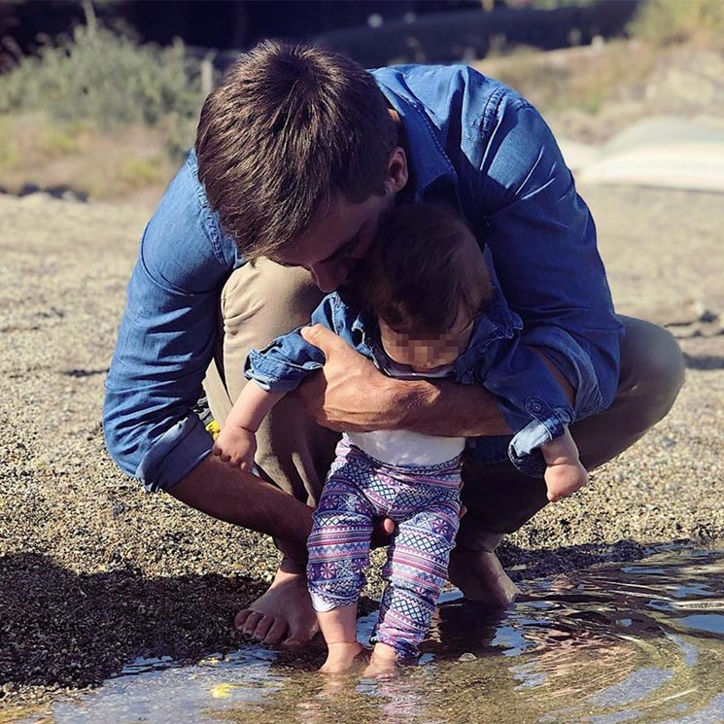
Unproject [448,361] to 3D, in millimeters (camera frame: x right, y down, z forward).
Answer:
(182, -2, 2619)

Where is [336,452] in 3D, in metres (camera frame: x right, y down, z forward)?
(-0.06, 0.21, 2.85)

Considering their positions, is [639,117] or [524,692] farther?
[639,117]

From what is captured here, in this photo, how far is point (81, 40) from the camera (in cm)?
1588

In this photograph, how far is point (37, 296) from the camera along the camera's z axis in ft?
20.8

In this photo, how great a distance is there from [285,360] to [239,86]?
2.08 feet

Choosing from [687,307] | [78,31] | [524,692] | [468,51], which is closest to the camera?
[524,692]

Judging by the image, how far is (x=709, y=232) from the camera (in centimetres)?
1041

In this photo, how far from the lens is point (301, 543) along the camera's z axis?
2961mm

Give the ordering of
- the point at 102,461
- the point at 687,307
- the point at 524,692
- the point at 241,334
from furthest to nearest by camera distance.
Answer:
the point at 687,307, the point at 102,461, the point at 241,334, the point at 524,692

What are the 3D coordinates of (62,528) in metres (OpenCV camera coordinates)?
(-0.79, 0.44, 3.29)

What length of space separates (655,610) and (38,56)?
54.8 feet

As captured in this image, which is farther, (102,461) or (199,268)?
(102,461)

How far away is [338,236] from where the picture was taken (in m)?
2.37

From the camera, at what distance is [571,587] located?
3191 millimetres

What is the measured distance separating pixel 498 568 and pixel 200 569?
758 mm

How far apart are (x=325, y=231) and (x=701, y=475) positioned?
7.11 feet

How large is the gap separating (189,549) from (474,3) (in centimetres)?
2518

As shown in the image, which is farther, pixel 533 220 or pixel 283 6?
pixel 283 6

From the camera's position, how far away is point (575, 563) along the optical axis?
3408 mm

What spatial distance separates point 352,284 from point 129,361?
2.08ft

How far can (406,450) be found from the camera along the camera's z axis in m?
2.75

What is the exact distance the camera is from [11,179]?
466 inches
